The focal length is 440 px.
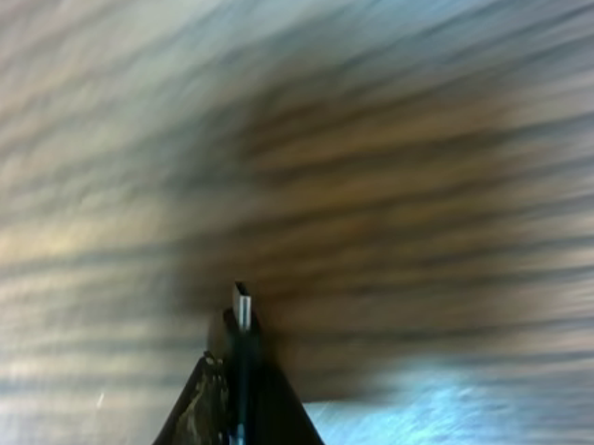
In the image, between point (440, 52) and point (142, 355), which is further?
point (142, 355)

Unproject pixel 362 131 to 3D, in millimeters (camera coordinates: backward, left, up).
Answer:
(-84, -12, 17)

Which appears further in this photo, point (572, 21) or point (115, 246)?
point (115, 246)

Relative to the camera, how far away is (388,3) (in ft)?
0.255

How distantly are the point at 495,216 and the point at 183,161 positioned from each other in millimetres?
61

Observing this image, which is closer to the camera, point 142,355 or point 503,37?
point 503,37

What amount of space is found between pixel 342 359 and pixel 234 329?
0.95 inches

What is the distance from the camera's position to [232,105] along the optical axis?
3.36 inches

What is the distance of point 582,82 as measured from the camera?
0.257 feet

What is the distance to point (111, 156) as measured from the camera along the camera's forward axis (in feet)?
0.298

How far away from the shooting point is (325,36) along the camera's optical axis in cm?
8.0

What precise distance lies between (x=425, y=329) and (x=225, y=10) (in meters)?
0.074

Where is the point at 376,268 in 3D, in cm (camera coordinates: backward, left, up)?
(-9.1, -1.6, -0.9)

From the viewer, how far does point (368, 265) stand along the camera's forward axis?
9.1 cm

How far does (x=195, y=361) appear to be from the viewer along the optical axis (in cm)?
10.2

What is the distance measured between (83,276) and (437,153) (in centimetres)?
8.1

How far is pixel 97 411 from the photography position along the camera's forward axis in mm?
110

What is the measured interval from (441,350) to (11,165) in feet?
0.334

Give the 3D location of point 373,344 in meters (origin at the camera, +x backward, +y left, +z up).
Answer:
(-0.095, -0.016, -0.026)

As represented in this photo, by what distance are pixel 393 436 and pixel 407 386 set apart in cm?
1.3

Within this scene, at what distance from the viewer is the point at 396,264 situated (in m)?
0.090
